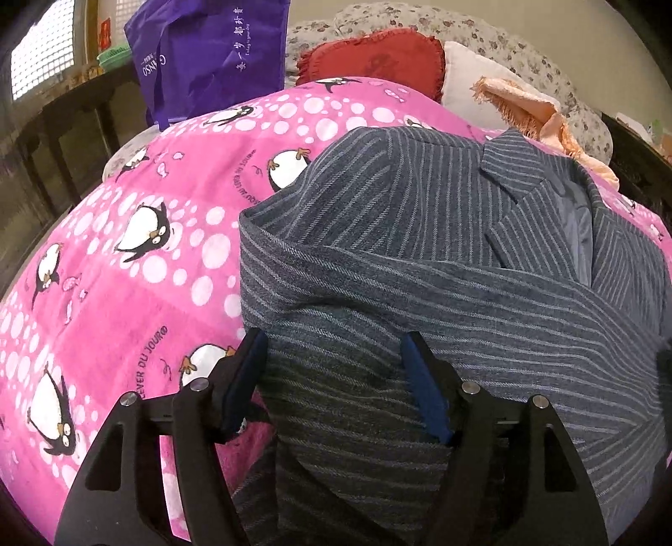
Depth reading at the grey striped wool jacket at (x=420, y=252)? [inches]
5.0 in
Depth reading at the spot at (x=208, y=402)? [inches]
2.6 in
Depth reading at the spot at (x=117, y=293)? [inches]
4.4 in
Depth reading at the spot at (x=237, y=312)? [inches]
4.5 in
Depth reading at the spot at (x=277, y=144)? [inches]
6.9 in
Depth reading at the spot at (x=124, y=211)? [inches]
5.9 in
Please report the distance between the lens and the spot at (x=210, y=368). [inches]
3.9 in
